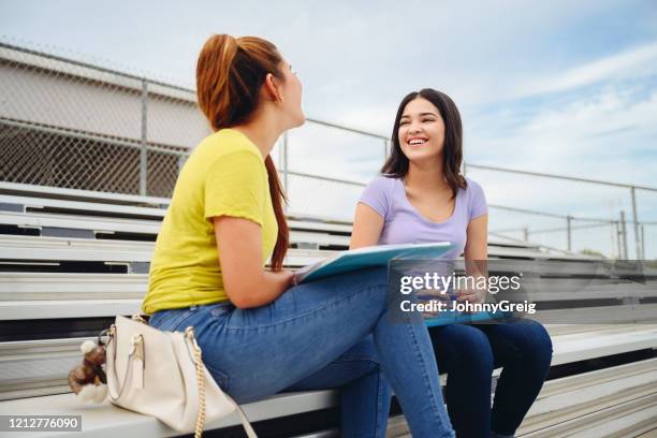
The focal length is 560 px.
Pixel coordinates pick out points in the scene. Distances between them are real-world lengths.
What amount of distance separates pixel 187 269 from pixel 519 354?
99 centimetres

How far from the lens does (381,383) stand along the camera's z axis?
1350 mm

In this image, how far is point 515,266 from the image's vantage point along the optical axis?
3402 mm

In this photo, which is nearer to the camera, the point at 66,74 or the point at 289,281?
the point at 289,281

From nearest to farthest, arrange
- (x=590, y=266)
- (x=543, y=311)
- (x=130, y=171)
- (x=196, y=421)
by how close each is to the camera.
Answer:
1. (x=196, y=421)
2. (x=543, y=311)
3. (x=590, y=266)
4. (x=130, y=171)

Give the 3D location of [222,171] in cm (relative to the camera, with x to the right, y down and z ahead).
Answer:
(-21, -10, 111)

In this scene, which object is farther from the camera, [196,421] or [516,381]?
[516,381]

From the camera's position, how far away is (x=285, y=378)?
3.91ft

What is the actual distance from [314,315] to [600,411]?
1761 mm

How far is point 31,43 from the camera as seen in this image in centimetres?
398

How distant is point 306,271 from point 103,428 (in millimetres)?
491

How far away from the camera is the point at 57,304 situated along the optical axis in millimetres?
1651

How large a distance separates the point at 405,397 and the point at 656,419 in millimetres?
2031

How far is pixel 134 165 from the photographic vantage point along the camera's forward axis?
6.05m

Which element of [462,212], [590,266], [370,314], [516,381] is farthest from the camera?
[590,266]

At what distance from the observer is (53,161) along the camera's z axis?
15.3 ft

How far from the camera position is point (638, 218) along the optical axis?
737 centimetres

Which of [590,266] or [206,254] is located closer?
[206,254]

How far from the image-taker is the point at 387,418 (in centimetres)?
137

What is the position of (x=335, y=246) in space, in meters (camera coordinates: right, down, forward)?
(0.05, 0.19, 3.93)

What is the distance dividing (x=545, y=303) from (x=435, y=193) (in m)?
1.82

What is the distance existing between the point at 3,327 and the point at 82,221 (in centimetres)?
128

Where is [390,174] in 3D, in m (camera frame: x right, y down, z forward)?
(0.23, -0.16, 2.05)
